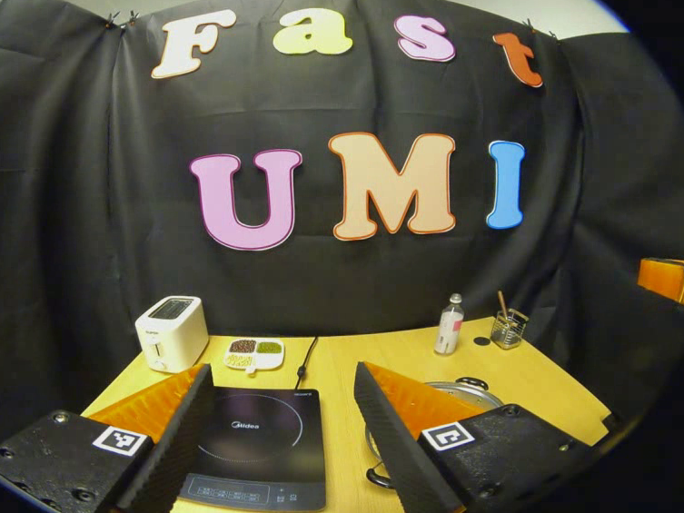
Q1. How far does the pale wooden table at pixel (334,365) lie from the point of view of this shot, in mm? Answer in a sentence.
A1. The depth of the pale wooden table at pixel (334,365) is 677 millimetres.

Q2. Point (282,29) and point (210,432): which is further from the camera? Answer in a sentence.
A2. Of point (282,29) and point (210,432), the more distant from the viewpoint is point (282,29).

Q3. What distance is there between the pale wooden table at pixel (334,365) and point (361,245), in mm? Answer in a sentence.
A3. The real-world distance between the pale wooden table at pixel (334,365) and point (361,245) is approximately 354 millimetres.

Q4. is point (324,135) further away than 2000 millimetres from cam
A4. No

